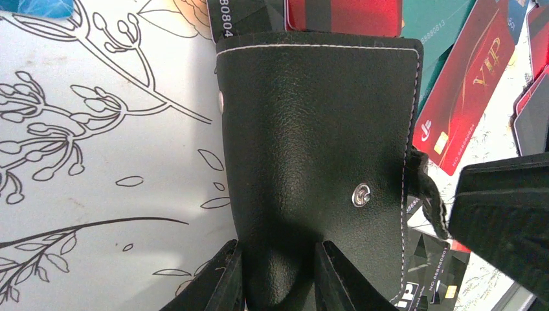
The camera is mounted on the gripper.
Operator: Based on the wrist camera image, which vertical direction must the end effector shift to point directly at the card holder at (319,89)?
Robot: Up
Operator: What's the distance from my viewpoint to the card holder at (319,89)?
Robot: ~0.078 m
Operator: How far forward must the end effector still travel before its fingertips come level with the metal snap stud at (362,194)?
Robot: ~0.011 m
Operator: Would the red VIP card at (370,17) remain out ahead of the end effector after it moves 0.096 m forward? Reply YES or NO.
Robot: NO
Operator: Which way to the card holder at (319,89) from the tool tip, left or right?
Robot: Right
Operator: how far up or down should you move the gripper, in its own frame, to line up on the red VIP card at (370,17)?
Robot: 0.074 m up
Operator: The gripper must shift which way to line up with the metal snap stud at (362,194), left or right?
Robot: Right
